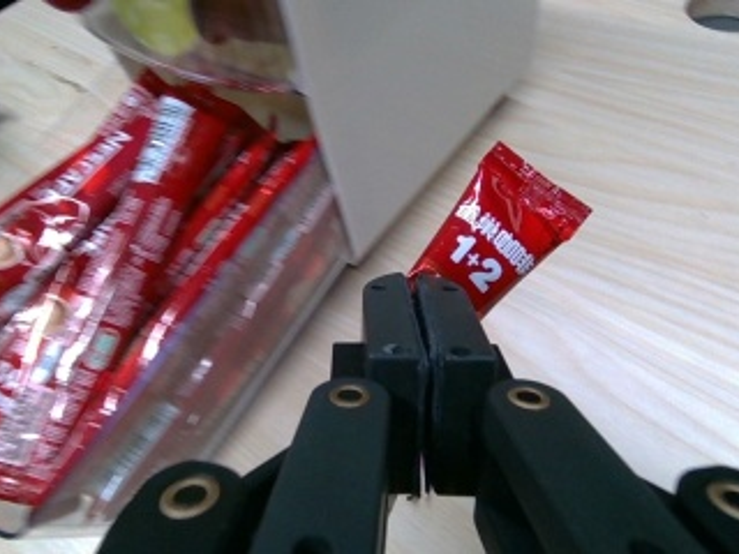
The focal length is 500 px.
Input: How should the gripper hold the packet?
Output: Grip it gently but firmly so the thin wrapper doesn't tear.
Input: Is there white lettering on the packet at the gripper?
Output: Yes, there is.
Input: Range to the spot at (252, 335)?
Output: 0.179 m.
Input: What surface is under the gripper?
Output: A pale wood-grain tabletop.
